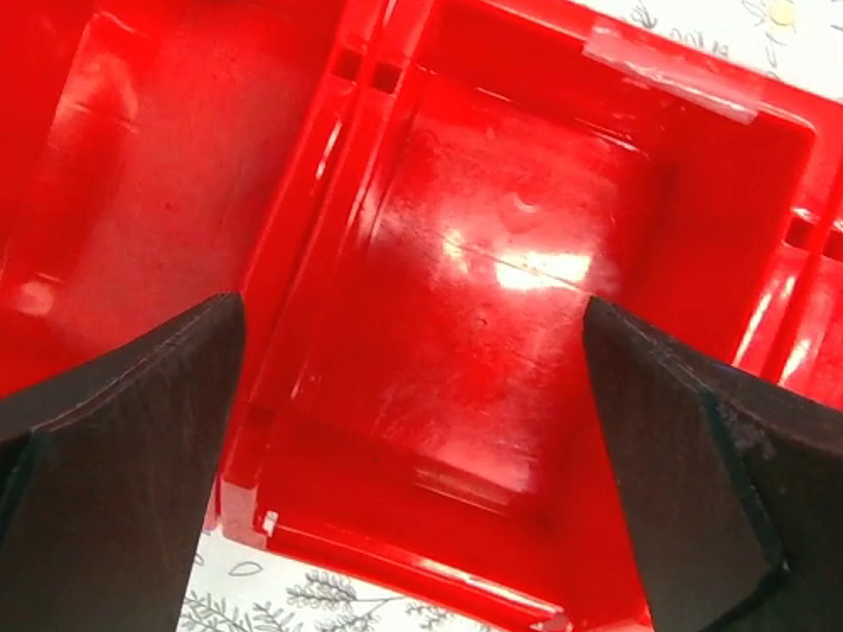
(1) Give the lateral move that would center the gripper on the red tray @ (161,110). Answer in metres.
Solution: 0.093 metres to the left
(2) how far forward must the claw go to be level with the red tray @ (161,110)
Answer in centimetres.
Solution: Around 10.5 centimetres
